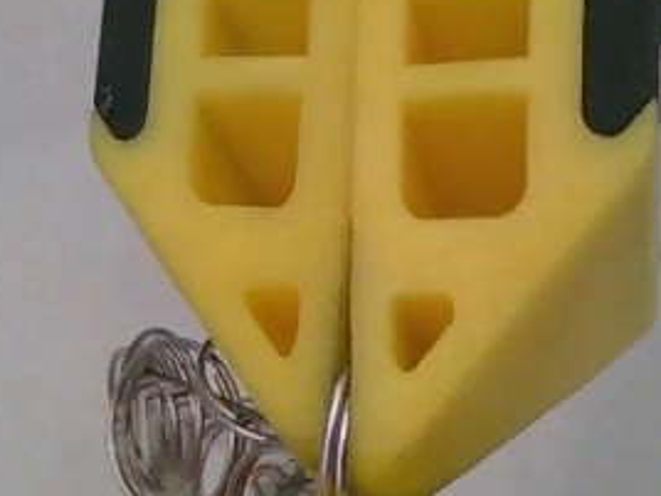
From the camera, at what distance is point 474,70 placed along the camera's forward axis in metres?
0.081

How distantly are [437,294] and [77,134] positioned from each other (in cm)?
37.9

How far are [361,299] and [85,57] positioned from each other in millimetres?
411

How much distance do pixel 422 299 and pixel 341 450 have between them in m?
0.014

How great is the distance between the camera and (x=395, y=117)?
8.2 cm

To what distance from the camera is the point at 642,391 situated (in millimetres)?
297

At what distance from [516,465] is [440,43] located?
230 mm

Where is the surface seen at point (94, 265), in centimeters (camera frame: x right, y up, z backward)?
(-9.4, -0.7, -39.0)

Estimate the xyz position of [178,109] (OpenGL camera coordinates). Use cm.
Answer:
(-1.4, 1.3, -8.9)

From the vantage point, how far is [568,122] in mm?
78

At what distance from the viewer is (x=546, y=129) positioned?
0.078 metres

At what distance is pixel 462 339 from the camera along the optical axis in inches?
3.08

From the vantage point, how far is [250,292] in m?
0.084

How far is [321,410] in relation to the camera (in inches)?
3.20

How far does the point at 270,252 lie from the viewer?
84 mm

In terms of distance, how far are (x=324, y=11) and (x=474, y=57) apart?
1.5 cm

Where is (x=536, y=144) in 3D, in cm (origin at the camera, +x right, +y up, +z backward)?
(1.7, 0.8, -7.9)

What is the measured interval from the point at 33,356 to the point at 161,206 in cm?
30.6
